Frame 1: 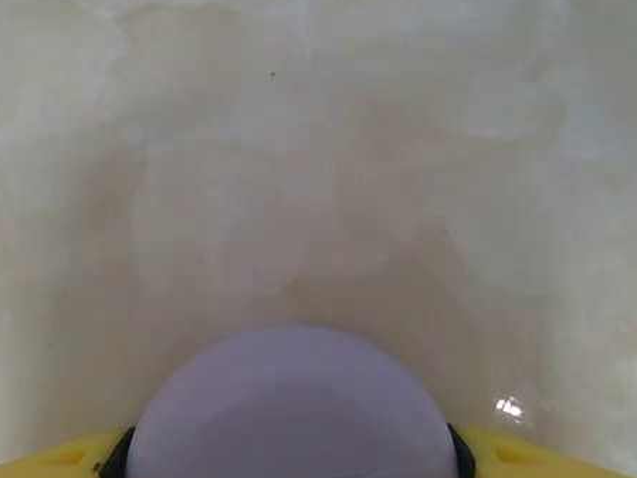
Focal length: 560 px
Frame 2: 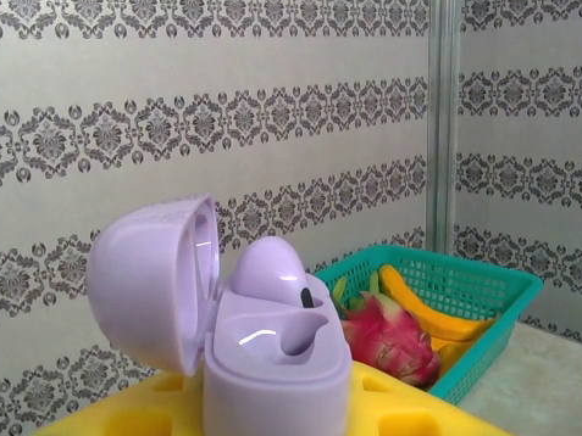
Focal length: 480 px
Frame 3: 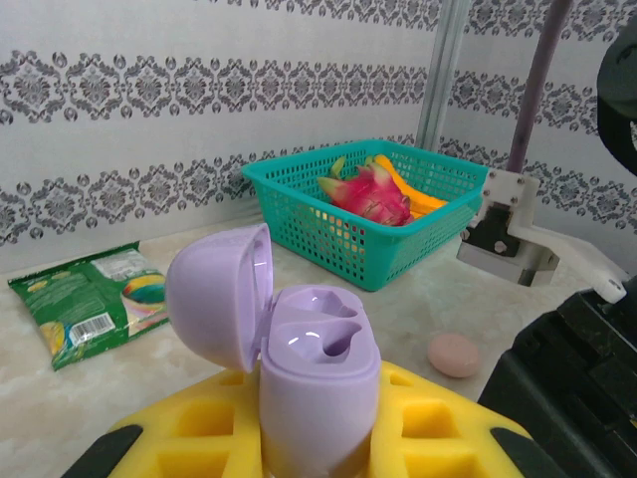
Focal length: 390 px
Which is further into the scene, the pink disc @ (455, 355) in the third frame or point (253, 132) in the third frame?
Point (253, 132) in the third frame.
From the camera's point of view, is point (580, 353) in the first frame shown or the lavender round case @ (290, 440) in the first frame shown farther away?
Point (580, 353) in the first frame shown.
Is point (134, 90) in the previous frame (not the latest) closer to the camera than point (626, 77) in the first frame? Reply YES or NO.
NO.
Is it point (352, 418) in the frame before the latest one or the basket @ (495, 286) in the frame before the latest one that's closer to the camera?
Point (352, 418) in the frame before the latest one.
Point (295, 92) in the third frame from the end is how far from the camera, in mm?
Approximately 89 mm.
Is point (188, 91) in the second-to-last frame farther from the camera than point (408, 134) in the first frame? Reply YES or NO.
YES.
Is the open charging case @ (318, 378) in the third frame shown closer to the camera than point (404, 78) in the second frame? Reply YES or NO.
YES.
